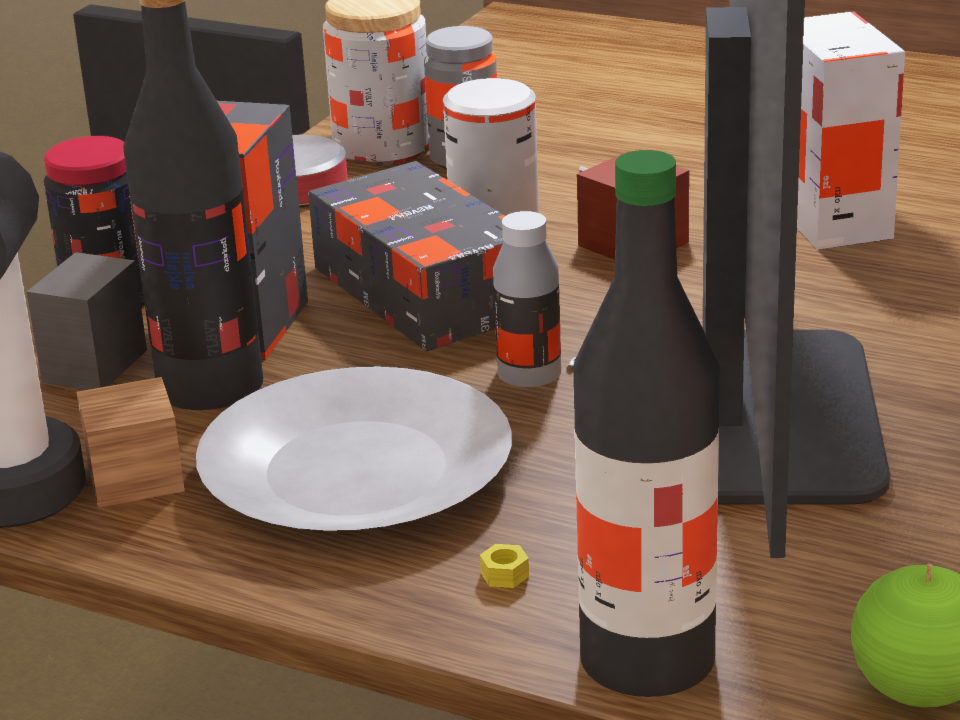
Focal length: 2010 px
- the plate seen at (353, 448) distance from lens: 1.34 meters
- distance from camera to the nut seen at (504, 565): 1.19 meters
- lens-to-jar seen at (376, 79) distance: 1.73 meters
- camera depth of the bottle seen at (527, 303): 1.38 meters
